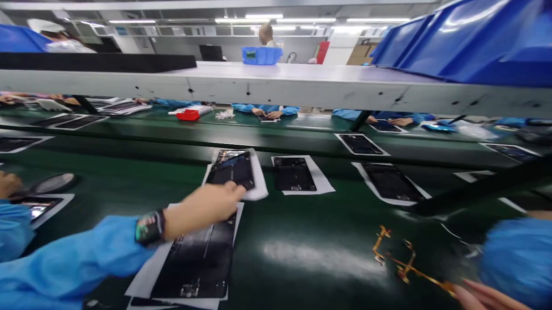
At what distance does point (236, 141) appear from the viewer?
0.76m

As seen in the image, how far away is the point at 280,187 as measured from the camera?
0.53 m

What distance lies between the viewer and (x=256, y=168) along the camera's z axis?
375 millimetres

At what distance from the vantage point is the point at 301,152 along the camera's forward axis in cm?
74.2

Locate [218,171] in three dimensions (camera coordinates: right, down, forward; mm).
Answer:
(-190, 72, 430)

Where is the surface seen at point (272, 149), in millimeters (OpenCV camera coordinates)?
(-24, -33, 726)

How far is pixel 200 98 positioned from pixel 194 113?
87.3 cm

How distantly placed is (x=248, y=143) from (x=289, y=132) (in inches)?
11.33

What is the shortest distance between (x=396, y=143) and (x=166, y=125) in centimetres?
143.4

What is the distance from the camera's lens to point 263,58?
0.52 meters

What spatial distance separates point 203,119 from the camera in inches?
38.79

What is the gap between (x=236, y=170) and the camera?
396mm

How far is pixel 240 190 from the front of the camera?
0.863 feet

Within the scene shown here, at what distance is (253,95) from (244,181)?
24.1cm

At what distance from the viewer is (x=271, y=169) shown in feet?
2.01

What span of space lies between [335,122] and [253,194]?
3.799 ft

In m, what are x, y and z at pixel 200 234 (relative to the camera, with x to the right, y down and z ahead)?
(-0.208, 0.292, 0.352)

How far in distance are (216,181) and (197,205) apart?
7.02 inches
